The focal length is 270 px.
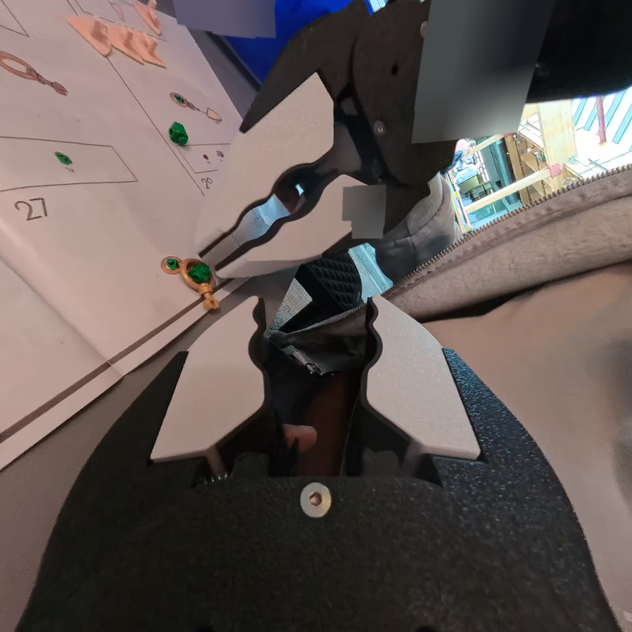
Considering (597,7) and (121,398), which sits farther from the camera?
(121,398)

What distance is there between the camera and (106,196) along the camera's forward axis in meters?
0.12

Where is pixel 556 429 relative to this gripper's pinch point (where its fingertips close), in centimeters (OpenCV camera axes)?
(14.2, 7.6, 1.3)

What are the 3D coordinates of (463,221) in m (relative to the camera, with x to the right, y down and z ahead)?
(2.380, -1.525, 4.274)

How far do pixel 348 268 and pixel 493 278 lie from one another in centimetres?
21.6

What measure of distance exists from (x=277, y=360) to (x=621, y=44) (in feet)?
0.83

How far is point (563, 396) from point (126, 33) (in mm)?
327

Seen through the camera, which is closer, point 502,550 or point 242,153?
point 502,550

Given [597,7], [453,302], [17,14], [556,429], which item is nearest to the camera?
[597,7]

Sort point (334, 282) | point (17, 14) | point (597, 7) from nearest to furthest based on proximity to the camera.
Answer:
1. point (597, 7)
2. point (17, 14)
3. point (334, 282)

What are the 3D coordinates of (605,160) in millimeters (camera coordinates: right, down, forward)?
(4410, -2377, 4043)

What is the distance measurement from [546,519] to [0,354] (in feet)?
0.47

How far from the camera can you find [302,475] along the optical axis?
0.19 m

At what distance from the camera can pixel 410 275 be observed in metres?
0.25

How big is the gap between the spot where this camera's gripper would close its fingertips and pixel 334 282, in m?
0.20

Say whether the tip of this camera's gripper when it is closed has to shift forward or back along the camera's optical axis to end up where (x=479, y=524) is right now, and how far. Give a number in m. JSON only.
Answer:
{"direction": "back", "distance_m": 0.098}

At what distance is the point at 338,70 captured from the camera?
4.46 inches

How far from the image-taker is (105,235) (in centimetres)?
11.1

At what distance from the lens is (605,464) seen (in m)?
0.15

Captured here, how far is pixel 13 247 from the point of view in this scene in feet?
0.29

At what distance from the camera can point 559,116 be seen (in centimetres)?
422.2

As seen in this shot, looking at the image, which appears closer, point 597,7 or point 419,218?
point 597,7

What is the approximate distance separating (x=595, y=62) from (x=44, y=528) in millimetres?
201

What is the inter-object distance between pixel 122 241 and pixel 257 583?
0.424ft

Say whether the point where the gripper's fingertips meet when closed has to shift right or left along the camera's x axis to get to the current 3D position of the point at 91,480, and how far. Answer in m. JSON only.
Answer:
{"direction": "left", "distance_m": 0.048}

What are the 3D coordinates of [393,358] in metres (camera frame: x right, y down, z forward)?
(0.025, 0.014, 0.087)

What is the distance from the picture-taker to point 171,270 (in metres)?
0.13
